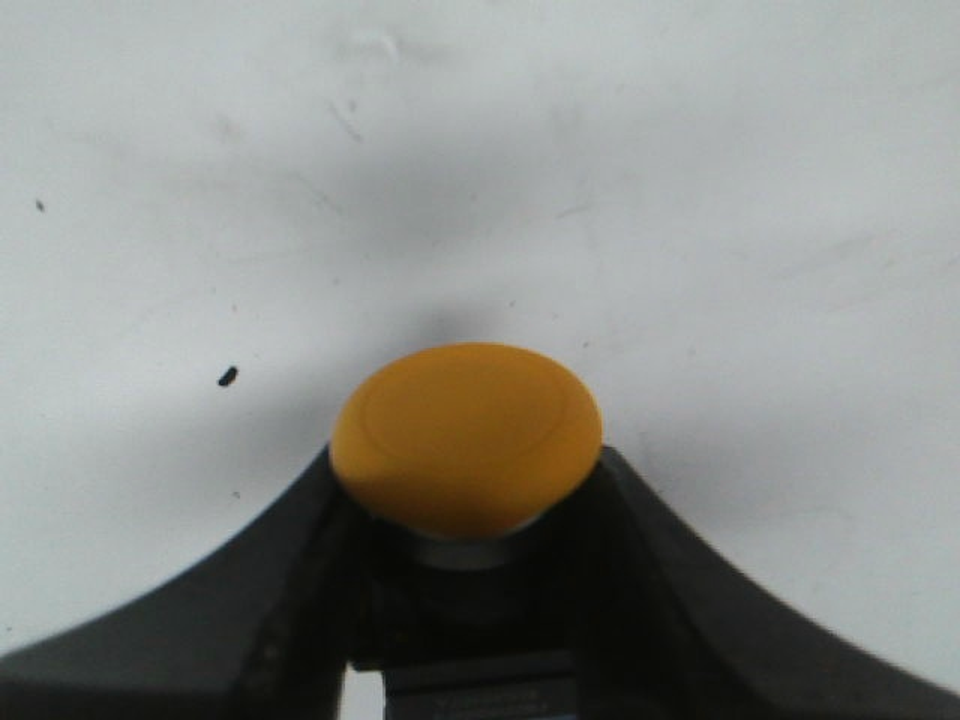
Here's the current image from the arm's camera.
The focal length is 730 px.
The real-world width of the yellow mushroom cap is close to 4cm.
